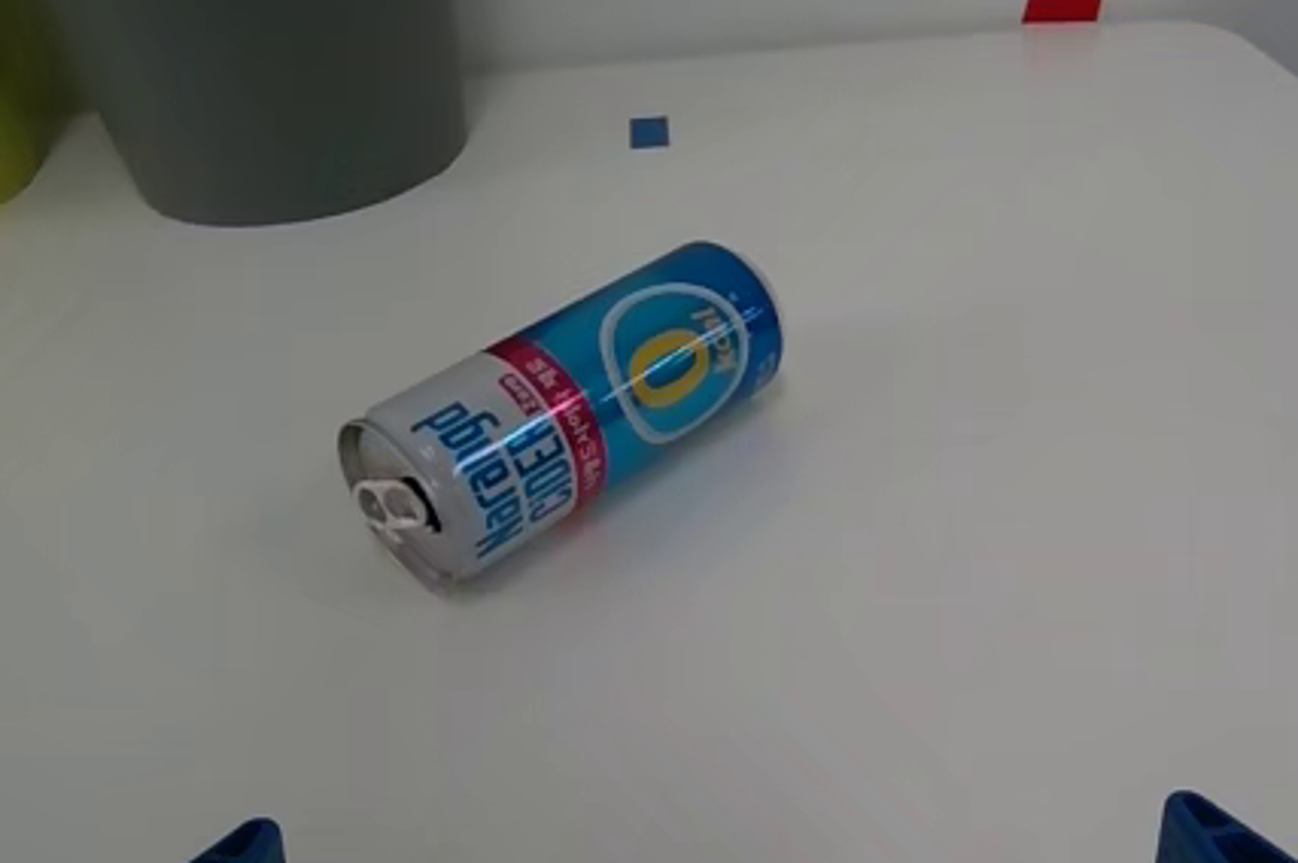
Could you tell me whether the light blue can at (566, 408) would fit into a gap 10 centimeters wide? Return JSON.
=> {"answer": true}
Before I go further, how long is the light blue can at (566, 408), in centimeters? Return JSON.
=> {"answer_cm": 13.7}
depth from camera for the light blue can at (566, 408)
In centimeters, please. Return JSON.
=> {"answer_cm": 32.5}
